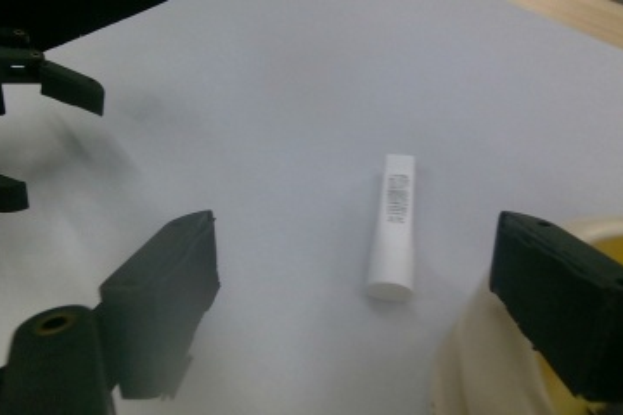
I want the one farther from the camera, the cream round container or the tube. Tell me briefly. That's the tube.
How far off is the tube @ (393, 225) from the cream round container @ (488, 363) (centimetres)? Tell me briefly. ~11.1 cm
how wide would u say the tube is
Give it in centimetres. Tell me briefly. Probably around 2.0 cm.
